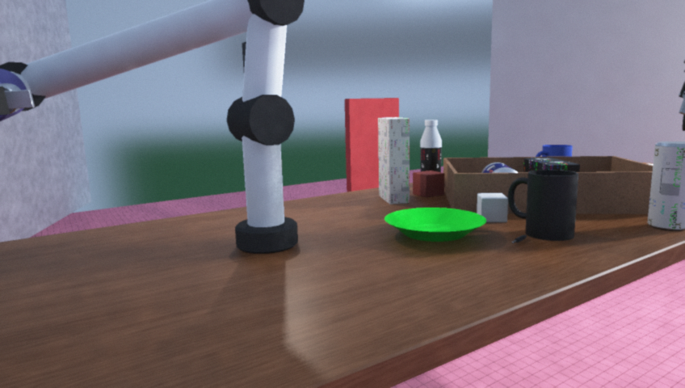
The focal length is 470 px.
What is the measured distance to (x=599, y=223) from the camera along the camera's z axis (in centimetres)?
77.1

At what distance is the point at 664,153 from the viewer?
70.3cm

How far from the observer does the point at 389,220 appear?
0.747 metres

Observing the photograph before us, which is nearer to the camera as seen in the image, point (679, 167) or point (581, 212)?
point (679, 167)

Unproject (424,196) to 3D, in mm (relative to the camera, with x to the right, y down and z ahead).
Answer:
(181, 6, 1026)

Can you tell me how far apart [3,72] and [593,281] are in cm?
78.7

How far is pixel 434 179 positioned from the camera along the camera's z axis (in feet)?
3.363

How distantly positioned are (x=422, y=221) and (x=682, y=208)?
0.387 meters

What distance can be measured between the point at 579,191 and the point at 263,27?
610 mm

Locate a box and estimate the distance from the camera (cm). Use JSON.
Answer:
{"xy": [394, 159], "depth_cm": 94.8}

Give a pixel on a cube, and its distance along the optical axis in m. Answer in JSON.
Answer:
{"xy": [493, 207], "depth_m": 0.789}

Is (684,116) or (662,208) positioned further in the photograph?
(684,116)

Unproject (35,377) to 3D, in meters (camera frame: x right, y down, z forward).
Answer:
(-0.241, 0.144, 0.365)

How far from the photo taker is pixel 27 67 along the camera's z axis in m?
0.675

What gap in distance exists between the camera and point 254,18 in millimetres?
629

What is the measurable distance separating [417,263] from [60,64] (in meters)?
0.573

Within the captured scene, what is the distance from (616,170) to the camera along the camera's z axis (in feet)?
3.377

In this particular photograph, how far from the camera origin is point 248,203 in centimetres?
67.1

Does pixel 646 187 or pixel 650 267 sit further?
pixel 646 187

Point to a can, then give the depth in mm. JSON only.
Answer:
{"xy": [668, 187], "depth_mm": 704}
